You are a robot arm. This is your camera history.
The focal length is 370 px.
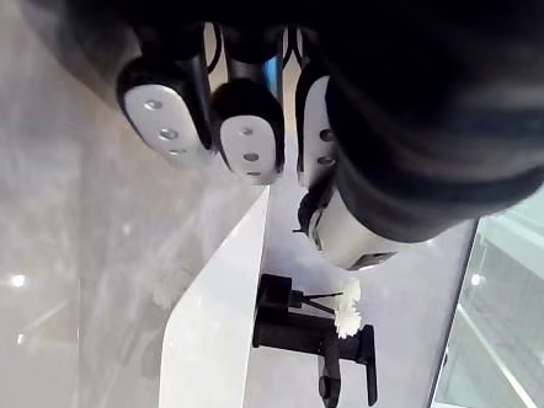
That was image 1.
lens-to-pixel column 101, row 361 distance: 0.099 m.
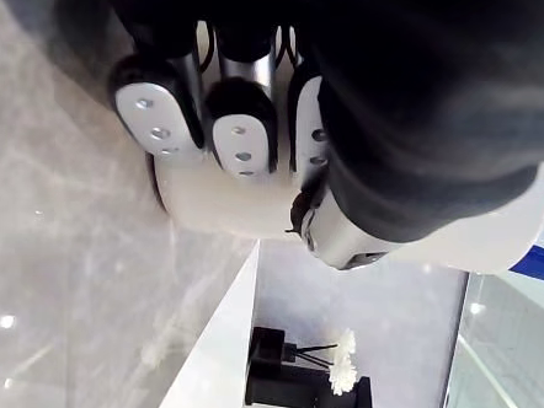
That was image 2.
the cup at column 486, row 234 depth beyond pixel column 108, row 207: 0.039 m.
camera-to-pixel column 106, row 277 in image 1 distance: 0.094 m.
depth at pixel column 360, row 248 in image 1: 0.100 m.
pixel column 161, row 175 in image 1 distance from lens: 0.115 m.
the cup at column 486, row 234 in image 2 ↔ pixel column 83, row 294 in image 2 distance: 0.132 m.
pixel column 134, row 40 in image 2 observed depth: 0.084 m.
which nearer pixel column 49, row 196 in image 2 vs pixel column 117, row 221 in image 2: Pixel column 49, row 196 in image 2.
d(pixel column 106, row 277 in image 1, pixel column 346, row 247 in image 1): 0.062 m.
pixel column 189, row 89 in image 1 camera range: 0.092 m.
